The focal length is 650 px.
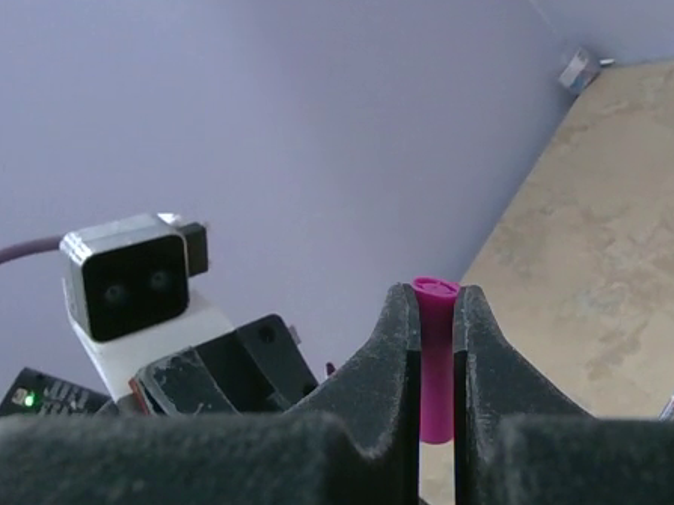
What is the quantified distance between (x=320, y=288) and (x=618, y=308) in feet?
1.18

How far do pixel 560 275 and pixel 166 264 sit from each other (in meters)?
0.52

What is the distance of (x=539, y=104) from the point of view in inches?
35.41

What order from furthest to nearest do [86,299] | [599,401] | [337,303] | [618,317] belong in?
[337,303] > [618,317] > [599,401] > [86,299]

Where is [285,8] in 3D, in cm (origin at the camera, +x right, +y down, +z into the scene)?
(-5.7, -28.0, 75.5)

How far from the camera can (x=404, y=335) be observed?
109mm

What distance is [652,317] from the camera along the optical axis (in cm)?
55.6

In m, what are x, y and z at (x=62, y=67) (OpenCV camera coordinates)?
(-0.266, -0.183, 0.684)

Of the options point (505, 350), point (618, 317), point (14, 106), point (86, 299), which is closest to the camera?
point (505, 350)

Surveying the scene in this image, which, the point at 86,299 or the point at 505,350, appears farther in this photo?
the point at 86,299

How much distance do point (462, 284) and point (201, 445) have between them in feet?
2.70

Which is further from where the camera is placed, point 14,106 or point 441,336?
point 14,106

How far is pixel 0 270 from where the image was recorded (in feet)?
2.25

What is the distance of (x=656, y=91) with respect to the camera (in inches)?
29.04

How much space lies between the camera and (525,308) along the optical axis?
705 mm

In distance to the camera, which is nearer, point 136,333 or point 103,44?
point 136,333

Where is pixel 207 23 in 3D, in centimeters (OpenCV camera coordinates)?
(-13.8, -24.8, 72.8)

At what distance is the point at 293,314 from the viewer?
2.626ft

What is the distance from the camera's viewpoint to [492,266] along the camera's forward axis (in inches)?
31.43

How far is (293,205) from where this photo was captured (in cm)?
78.5

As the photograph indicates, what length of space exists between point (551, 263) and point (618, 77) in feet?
0.98

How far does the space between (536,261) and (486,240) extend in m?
0.15

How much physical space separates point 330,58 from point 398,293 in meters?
0.69
